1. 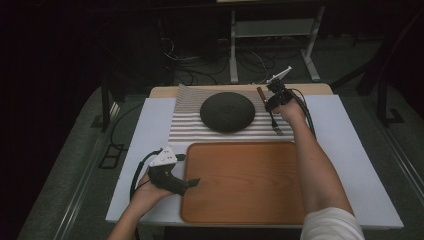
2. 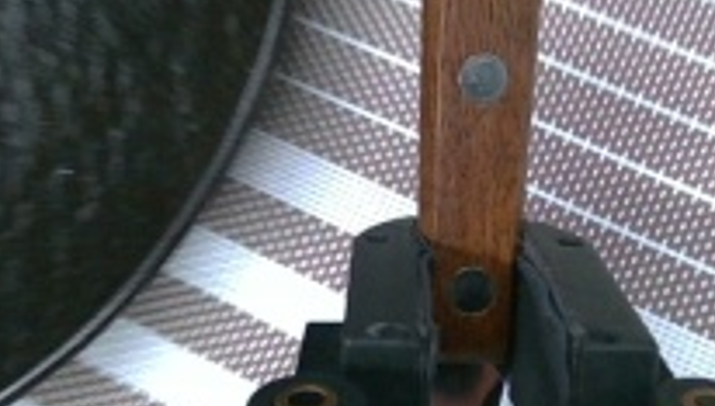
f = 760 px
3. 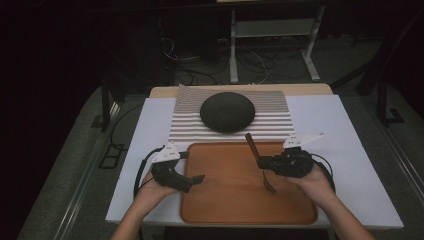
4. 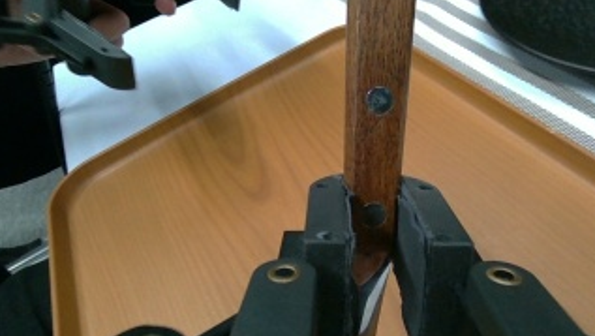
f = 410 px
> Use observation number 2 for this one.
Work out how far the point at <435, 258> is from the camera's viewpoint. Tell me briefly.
Estimated at 89 mm.
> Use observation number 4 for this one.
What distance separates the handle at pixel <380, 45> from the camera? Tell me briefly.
75 mm from the camera.
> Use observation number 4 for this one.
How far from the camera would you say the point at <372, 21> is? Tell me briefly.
About 74 mm.
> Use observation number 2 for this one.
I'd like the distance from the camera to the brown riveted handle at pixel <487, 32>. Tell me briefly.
81 mm, roughly.
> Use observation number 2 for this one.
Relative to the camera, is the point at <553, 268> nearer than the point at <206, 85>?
yes
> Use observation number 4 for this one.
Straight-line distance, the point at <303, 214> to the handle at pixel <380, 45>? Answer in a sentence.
I get 161 mm.
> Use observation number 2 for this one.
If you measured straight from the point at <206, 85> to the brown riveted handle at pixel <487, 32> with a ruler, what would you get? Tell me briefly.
Roughly 72 mm.
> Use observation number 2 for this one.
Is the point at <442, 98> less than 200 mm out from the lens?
yes
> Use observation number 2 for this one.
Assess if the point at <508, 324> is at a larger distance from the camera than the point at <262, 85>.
no
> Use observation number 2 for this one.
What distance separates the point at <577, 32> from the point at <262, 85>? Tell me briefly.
About 67 mm apart.
